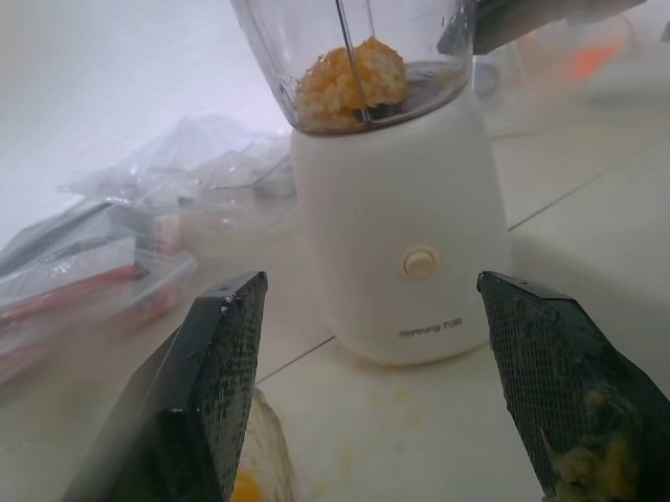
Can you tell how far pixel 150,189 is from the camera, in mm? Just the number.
484

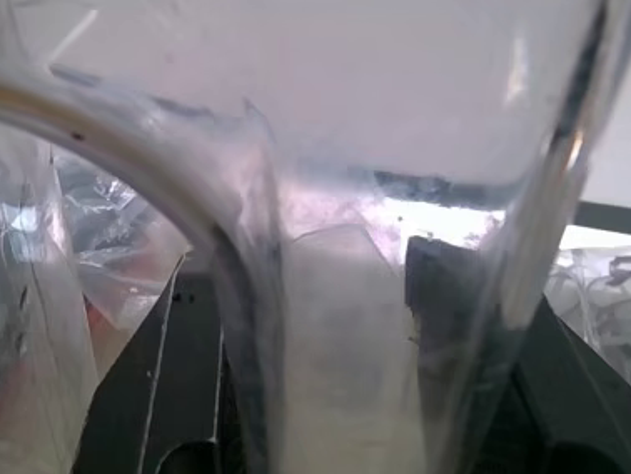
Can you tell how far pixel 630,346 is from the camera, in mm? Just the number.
432

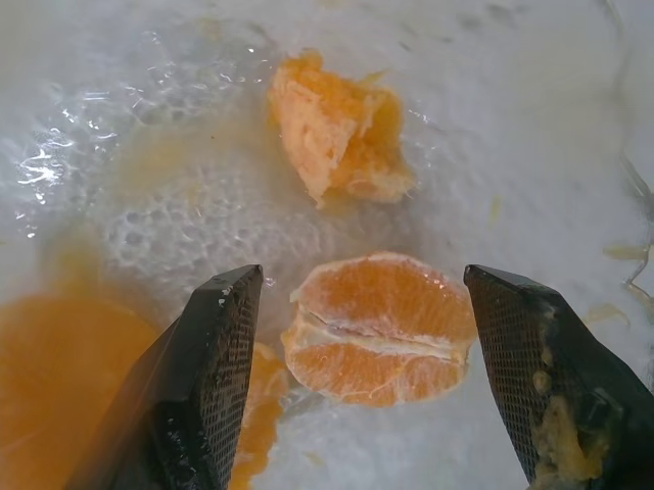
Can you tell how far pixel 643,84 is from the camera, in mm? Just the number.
136

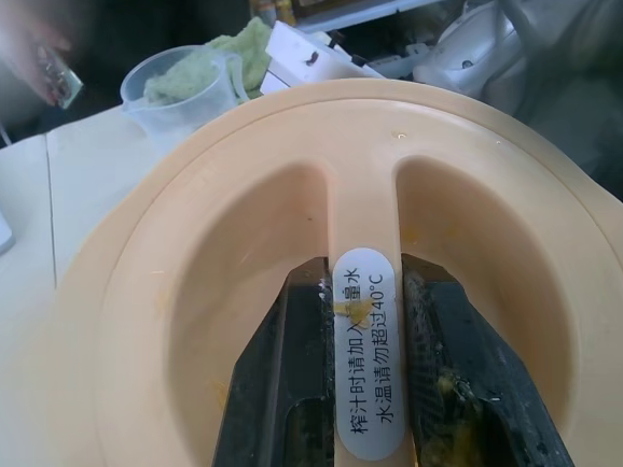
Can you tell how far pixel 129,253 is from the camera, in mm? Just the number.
103

